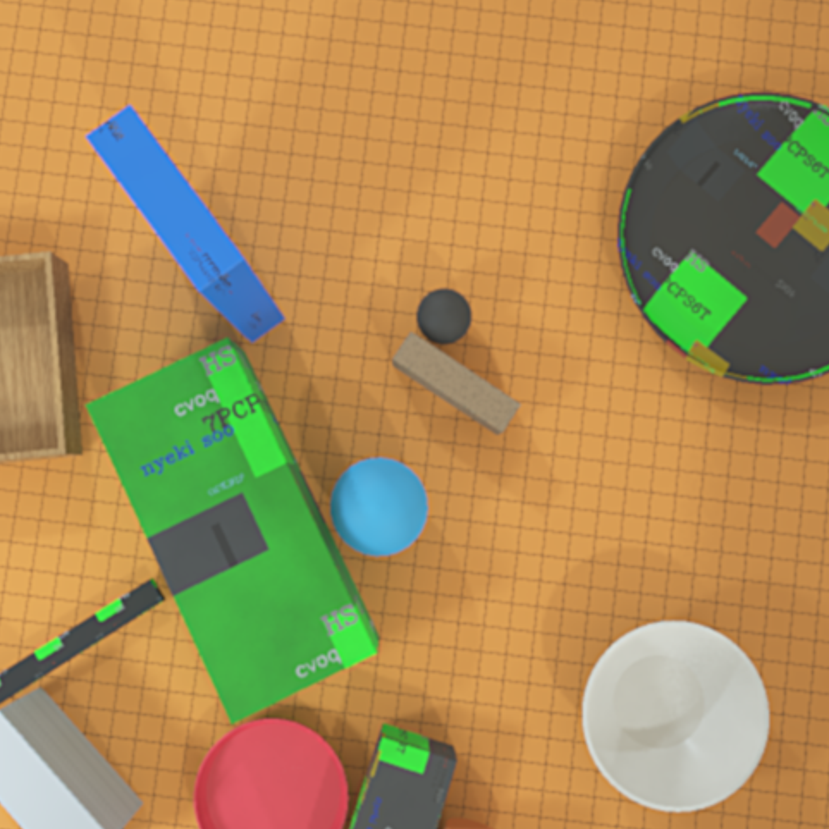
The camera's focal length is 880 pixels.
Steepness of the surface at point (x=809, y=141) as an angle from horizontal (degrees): 26
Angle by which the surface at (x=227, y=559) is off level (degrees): 0
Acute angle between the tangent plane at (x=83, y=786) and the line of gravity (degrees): 0
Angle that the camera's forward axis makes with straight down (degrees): 5
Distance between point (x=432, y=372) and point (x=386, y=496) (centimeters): 9.5
